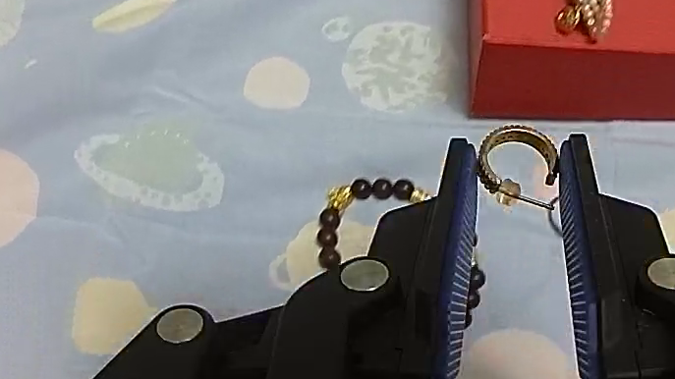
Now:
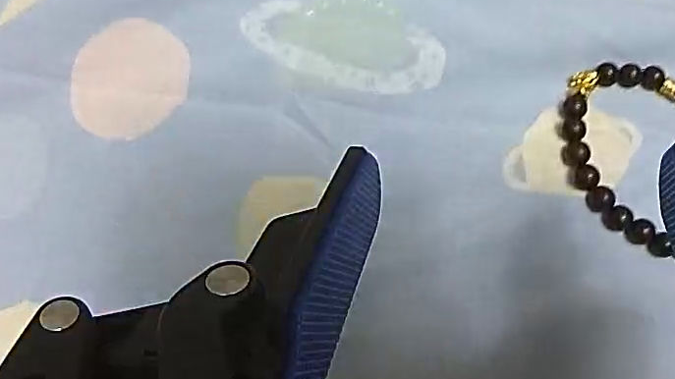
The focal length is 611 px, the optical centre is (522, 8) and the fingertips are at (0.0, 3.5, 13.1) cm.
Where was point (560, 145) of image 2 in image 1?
[318, 251]
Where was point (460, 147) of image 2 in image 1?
[236, 254]
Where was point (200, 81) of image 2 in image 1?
[46, 200]
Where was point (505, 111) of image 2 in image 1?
[273, 224]
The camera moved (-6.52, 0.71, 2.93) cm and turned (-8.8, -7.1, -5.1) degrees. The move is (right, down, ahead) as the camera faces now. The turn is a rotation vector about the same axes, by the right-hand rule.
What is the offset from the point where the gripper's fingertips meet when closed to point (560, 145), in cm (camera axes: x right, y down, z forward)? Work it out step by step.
Match in image 1: (318, 251)
Lens distortion: too large to triangulate
Depth by eye ≈ 18.7 cm
Right of the camera = (x - centre x) × depth / focal length = (560 - 522) × 18.7 / 611 = 1.2 cm
Down from the camera = (y - centre y) × depth / focal length = (145 - 8) × 18.7 / 611 = 4.2 cm
Offset = (right, down, depth) - fingertips = (1.2, 4.2, 18.7) - (0.0, 3.5, 13.1) = (1.2, 0.7, 5.6) cm
Between the fingers? no
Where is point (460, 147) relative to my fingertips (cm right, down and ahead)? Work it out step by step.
Match in image 1: (236, 254)
Lens distortion: too large to triangulate
Depth by eye ≈ 18.2 cm
Right of the camera = (x - centre x) × depth / focal length = (460 - 522) × 18.2 / 611 = -1.8 cm
Down from the camera = (y - centre y) × depth / focal length = (147 - 8) × 18.2 / 611 = 4.1 cm
Offset = (right, down, depth) - fingertips = (-1.8, 4.1, 18.2) - (0.0, 3.5, 13.1) = (-1.8, 0.6, 5.1) cm
Between the fingers? no
